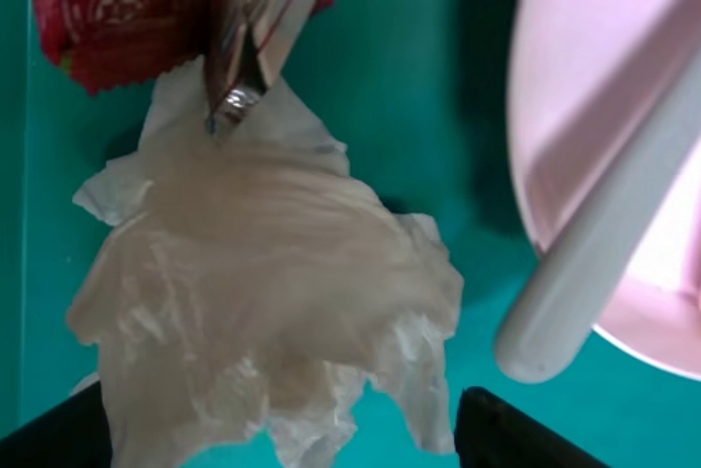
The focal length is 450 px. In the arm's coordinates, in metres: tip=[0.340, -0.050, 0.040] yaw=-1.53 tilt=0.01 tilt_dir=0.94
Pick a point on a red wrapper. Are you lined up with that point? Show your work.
Red wrapper: at (116, 41)
Going straight down, the gripper lands at: (290, 294)
Offset right in the picture: about -0.030 m
Offset up in the picture: about 0.070 m
Picture right, in the arm's axes = (cos(yaw), sin(yaw)) = (cos(-1.53), sin(-1.53)) = (0.041, -0.999)
Picture up, in the arm's axes = (-sin(yaw), cos(yaw)) = (0.999, 0.041)
Move = offset right * picture right + offset up * picture up = -0.030 * (0.041, -0.999) + 0.070 * (0.999, 0.041) = (0.069, 0.033) m
Goal = tip + move = (0.340, -0.050) + (0.069, 0.033) = (0.409, -0.017) m
Length of the move = sqrt(0.069^2 + 0.033^2) = 0.076 m
Lined up (within 0.02 m)? 0.076 >= 0.02, so no
